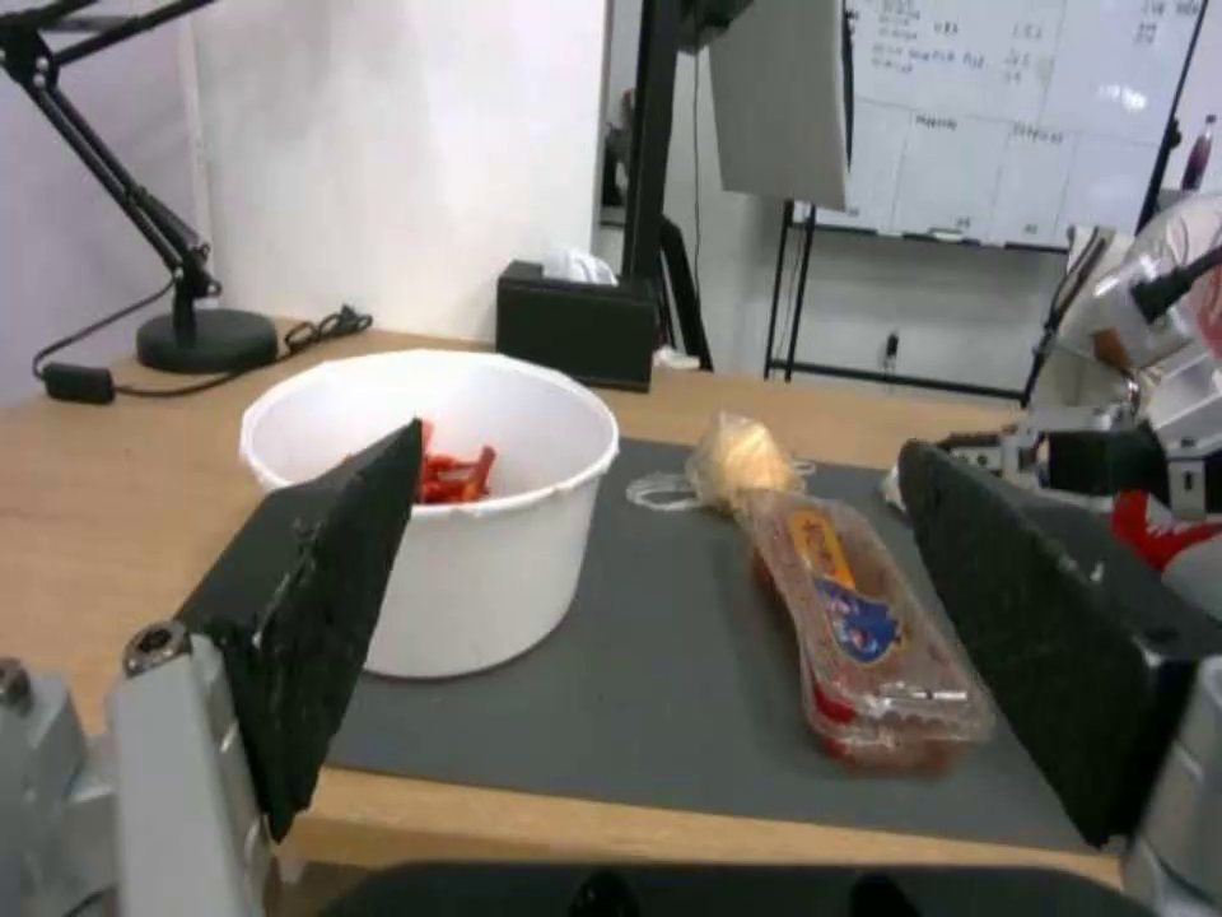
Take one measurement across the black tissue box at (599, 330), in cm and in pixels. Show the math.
True size ≈ 19.8 cm
Endpoints: (496, 312), (657, 341)
Apparent size = √((657 - 496)² + (341 - 312)²) = 164 px
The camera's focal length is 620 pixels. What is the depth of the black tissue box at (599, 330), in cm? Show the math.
Depth = focal length · true size / apparent size = 620 · 19.8 / 164 = 74.9 cm
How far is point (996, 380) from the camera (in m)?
3.234
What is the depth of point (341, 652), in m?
0.095
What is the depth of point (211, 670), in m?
0.071
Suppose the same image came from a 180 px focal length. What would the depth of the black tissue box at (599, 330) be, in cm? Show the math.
Depth = focal length · true size / apparent size = 180 · 19.8 / 164 = 21.7 cm
